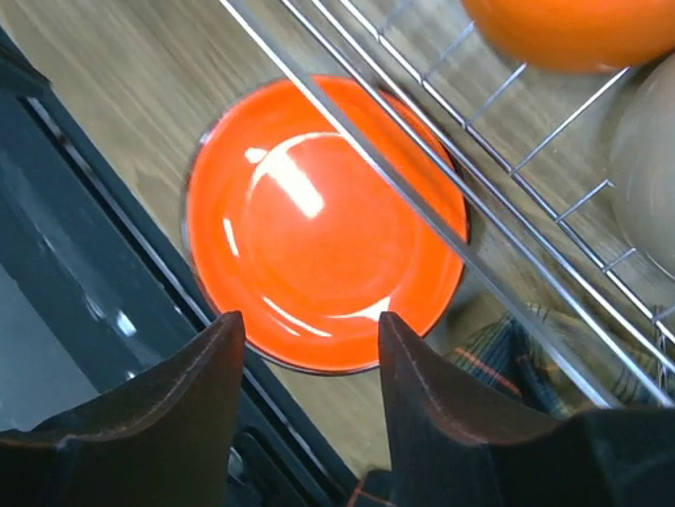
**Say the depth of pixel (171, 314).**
14.7 inches.

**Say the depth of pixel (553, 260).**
10.3 inches.

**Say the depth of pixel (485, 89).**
10.0 inches.

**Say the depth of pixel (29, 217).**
15.8 inches.

